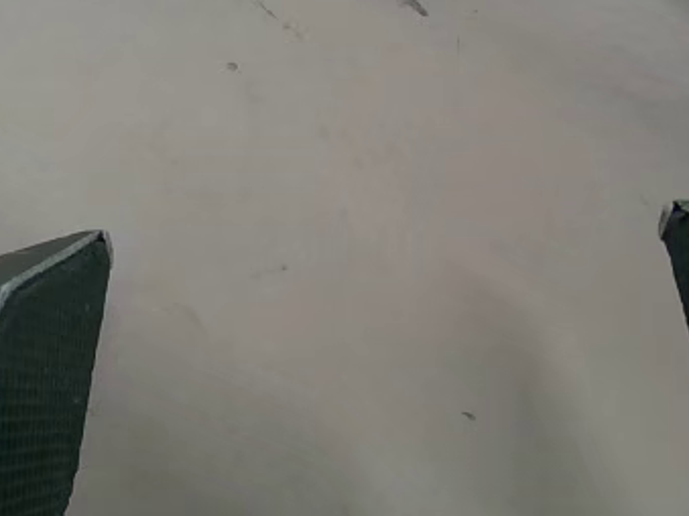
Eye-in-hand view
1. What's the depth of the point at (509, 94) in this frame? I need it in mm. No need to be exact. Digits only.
174
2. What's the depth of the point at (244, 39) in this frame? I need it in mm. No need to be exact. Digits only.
172
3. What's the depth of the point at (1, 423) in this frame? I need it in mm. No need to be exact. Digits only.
69
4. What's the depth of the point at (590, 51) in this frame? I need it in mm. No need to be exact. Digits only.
188
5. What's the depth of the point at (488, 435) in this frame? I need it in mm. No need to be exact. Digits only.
124
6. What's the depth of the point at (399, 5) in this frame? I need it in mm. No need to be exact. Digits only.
188
